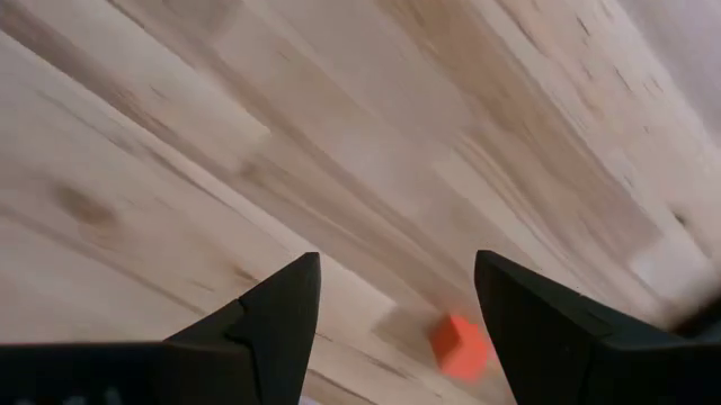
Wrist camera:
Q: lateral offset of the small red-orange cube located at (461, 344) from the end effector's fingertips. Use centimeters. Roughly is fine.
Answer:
Probably 5 cm right.
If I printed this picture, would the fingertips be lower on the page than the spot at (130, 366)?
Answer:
No.
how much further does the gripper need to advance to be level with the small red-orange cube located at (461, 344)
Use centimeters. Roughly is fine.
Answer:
Roughly 10 cm ahead of the tips.
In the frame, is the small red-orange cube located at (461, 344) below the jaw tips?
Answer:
Yes.
